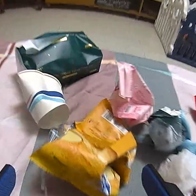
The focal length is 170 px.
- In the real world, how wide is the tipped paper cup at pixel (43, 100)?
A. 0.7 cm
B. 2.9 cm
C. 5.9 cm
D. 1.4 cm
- C
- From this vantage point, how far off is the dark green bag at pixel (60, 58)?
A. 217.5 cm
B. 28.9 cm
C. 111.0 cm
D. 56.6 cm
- B
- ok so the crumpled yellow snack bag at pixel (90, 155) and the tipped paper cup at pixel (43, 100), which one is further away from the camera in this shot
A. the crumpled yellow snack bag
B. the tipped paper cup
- B
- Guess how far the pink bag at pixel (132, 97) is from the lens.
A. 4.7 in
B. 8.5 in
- B
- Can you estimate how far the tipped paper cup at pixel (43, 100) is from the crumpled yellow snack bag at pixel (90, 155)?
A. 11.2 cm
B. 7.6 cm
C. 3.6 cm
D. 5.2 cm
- A
